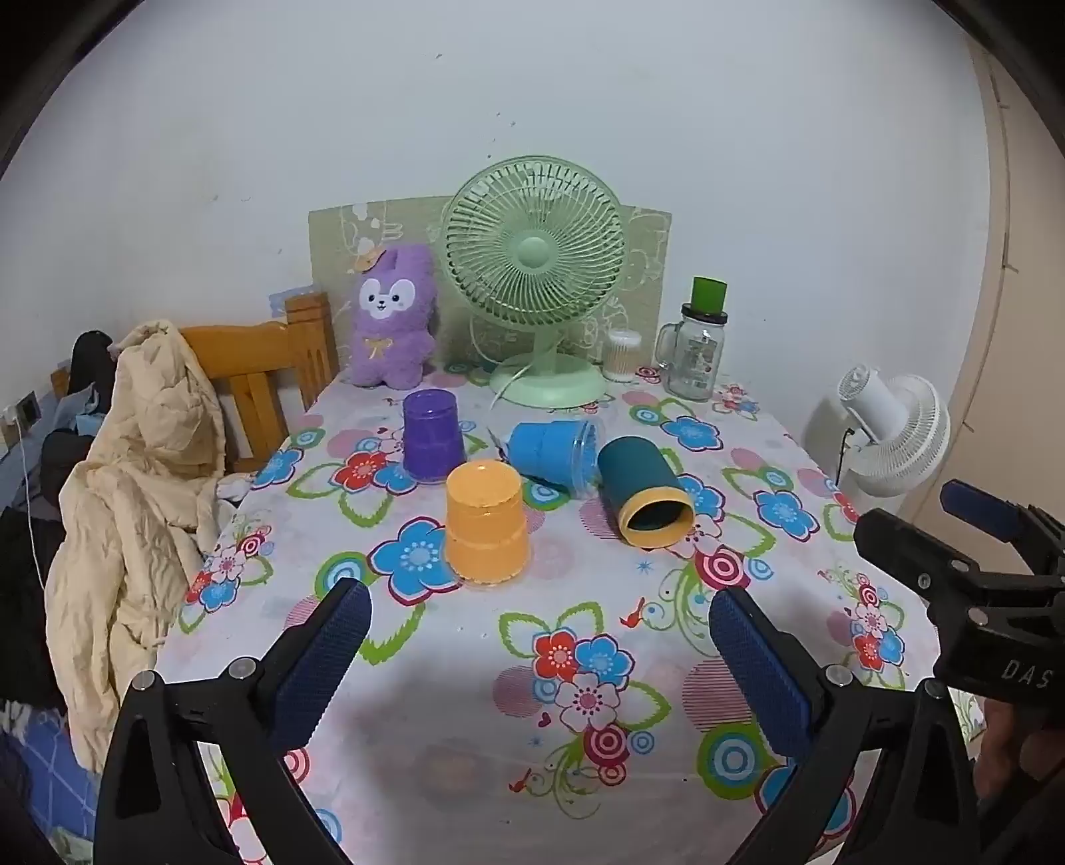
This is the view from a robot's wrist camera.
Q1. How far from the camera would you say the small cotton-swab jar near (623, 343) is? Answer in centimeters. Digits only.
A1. 61.2

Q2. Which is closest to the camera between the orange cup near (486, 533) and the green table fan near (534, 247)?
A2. orange cup

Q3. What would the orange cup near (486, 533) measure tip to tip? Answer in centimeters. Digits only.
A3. 9.2

